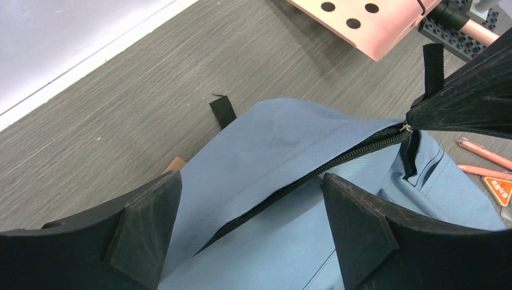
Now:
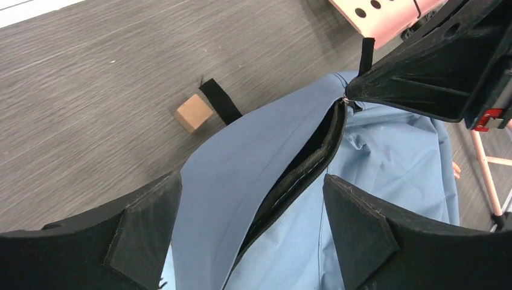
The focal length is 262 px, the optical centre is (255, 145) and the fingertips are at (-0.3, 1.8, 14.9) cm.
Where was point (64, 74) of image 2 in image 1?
[56, 161]
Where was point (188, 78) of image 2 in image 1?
[174, 137]
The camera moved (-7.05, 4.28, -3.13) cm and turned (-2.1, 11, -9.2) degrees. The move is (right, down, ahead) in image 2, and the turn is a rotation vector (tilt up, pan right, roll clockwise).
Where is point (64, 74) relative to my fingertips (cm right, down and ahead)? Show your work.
Same point in image 1: (56, 161)
Lens distortion: small
Corrected for the turn = (56, 161) rotated by (2.1, -11, 9.2) degrees = (-37, 111)
Shift in x = -37 − 64 = -101 px
Pixels from centre = -37 − 255 = -292 px
Depth = (focal length × move right − pixels from centre × move ahead) ÷ shift = (262 × (-7.05) − (-292) × (-3.13)) ÷ (-101) = (-1847.1 − 913.96) ÷ (-101) = -2761.06 ÷ (-101) = 27.3 cm
Right of the camera ≈ -20.3 cm
Down from the camera ≈ -7.6 cm
Offset = (right, down, depth) − fingertips = (-20.3, -7.6, 27.3) − (-0.3, 1.8, 14.9) = (-20.0, -9.4, 12.4) cm
If I closed now, would that point be between the fingertips? no
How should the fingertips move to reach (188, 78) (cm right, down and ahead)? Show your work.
Same point in image 1: (174, 137)
Lens distortion: small
Corrected for the turn = (174, 137) rotated by (2.1, -11, 9.2) degrees = (118, 108)
Shift in x = 118 − 188 = -70 px
Pixels from centre = 118 − 255 = -137 px
Depth = (focal length × move right − pixels from centre × move ahead) ÷ shift = (262 × (-7.05) − (-137) × (-3.13)) ÷ (-70) = (-1847.1 − 428.81) ÷ (-70) = -2275.91 ÷ (-70) = 32.5 cm
Right of the camera = (x − centre x) × depth ÷ focal length = (188 − 255) × 32.5 ÷ 262 = -8.3 cm
Down from the camera = (y − centre y) × depth ÷ focal length = (78 − 145) × 32.5 ÷ 262 = -8.3 cm
Offset = (right, down, depth) − fingertips = (-8.3, -8.3, 32.5) − (-0.3, 1.8, 14.9) = (-8.0, -10.1, 17.6) cm
If I closed now, would that point be between the fingertips? no
